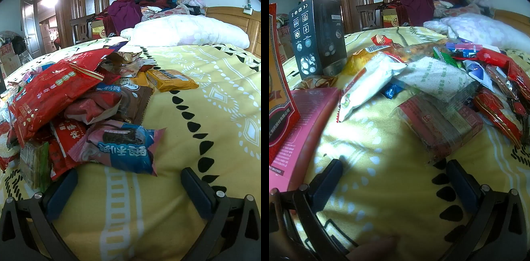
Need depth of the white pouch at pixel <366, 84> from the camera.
13.6 centimeters.
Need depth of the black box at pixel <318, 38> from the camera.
13.2 centimeters.
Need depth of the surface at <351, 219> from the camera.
6.7 centimeters.
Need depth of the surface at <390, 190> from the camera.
8.2 centimeters.
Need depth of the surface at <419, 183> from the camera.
8.8 centimeters.
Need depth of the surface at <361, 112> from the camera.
13.4 centimeters.
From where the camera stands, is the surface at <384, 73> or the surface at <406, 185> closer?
The surface at <406, 185>.
